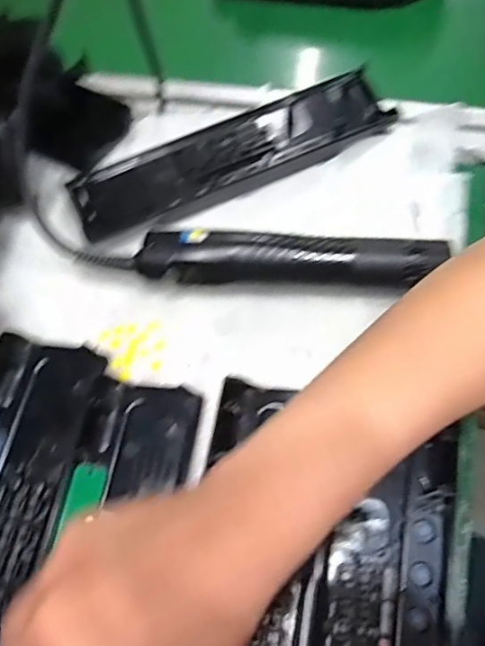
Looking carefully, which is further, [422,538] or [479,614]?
[479,614]

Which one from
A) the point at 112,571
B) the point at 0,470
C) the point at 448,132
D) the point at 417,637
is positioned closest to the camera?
the point at 112,571

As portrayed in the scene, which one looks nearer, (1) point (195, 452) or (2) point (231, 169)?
(1) point (195, 452)

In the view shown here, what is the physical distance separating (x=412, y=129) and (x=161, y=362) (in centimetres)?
25.3

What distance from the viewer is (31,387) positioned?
1.146 ft

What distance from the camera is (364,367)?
24.1 cm

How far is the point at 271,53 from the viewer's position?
20.56 inches

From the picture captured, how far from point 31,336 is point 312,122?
25.8 centimetres

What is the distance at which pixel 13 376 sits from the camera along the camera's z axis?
34.9 cm

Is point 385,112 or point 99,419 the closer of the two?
point 99,419

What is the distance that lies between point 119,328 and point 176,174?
127mm

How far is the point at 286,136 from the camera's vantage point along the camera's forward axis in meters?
0.419

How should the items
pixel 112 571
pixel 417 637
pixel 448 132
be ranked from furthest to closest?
pixel 448 132 > pixel 417 637 > pixel 112 571

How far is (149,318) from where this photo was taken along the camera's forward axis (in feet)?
1.180

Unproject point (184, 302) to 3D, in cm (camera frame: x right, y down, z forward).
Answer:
(-3.8, -1.3, 35.4)

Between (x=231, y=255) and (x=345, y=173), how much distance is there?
0.120m

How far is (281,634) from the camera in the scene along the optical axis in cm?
28.3

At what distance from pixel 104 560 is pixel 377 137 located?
341 millimetres

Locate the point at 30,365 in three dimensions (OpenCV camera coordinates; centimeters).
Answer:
(-13.7, 2.8, 35.5)

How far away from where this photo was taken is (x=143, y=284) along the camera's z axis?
0.355 metres

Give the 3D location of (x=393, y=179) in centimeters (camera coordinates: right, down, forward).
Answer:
(10.8, -10.3, 39.1)

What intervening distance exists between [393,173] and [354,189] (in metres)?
0.033

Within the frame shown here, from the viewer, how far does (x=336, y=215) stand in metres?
0.377
